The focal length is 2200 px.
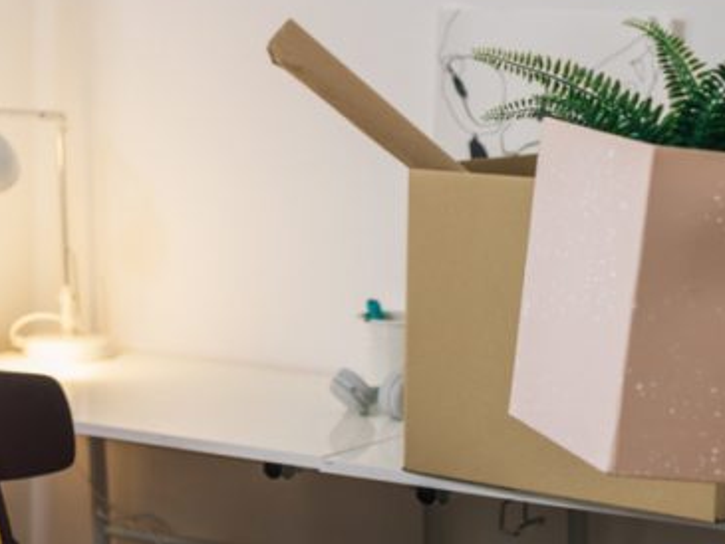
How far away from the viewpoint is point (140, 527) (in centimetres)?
377

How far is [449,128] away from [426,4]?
197mm

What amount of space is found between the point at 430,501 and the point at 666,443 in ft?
4.78

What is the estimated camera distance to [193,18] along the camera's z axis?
3.68 m

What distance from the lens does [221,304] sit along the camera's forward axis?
371 centimetres

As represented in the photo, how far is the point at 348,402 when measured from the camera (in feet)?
10.8

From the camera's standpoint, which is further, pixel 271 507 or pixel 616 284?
pixel 271 507

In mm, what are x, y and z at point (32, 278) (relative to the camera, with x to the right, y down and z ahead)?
(-590, 12, 3908)

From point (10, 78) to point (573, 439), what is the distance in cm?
214

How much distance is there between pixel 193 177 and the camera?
3709 mm

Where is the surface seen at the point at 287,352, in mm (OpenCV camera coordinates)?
(-126, 134, 3660)

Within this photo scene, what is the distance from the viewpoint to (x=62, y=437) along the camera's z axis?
10.0ft

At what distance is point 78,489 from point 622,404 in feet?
7.19

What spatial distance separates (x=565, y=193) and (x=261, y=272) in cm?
183

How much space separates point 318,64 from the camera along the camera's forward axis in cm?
242

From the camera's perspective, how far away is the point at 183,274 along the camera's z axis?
147 inches

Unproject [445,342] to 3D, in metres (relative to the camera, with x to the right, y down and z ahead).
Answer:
(0.10, 0.09, 2.75)

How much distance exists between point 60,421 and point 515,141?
0.87m

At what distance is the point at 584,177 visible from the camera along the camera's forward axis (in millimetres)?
1836
